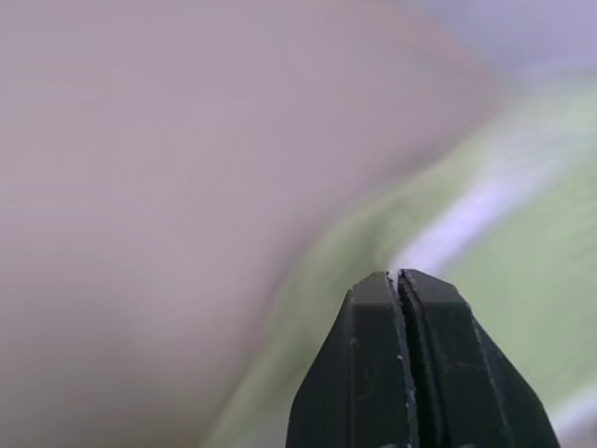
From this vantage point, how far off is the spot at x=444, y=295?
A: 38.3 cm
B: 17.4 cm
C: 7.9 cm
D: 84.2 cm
C
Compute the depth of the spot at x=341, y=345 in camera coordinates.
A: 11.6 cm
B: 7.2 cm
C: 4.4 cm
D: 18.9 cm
B
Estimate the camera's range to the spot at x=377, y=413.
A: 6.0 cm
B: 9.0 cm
A
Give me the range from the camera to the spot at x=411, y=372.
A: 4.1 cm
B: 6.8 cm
B
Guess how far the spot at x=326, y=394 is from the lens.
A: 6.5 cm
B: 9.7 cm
A
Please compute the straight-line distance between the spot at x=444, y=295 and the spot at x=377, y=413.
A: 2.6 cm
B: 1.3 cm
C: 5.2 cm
A
